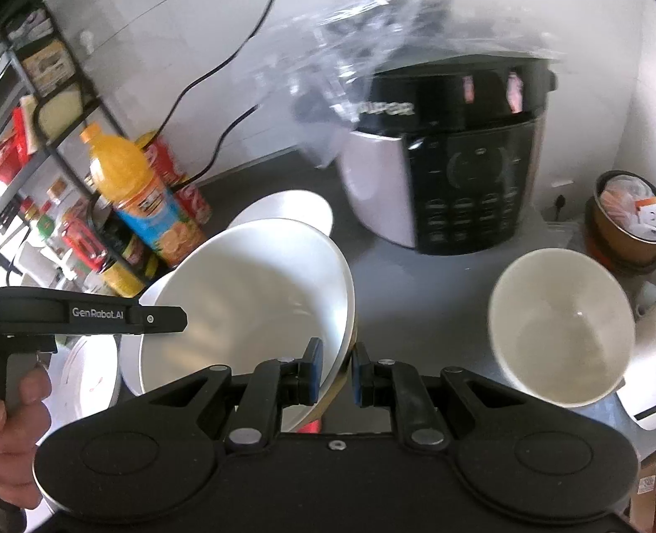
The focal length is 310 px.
**Question:** The spot at (224, 204): less than 29 centimeters from camera? Format: JSON
**Answer:** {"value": false}

**Question:** depth check: the spot at (426, 49) vs the spot at (383, 350), which is farther
Format: JSON
**Answer:** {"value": "spot at (383, 350)"}

**Question:** Estimate the camera's range to the spot at (544, 53). [centimetres] Format: JSON
**Answer:** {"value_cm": 17}

**Question:** If I'm looking through this camera, how far away is the spot at (83, 383), in centimetres? Format: JSON
**Answer:** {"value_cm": 41}

**Question:** Say how far the spot at (224, 204) is from the spot at (83, 383). [centimetres] Format: JSON
**Answer:** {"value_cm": 45}

**Question:** In this picture, how far from the camera is the spot at (493, 246), in centimetres? Format: JSON
**Answer:** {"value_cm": 32}

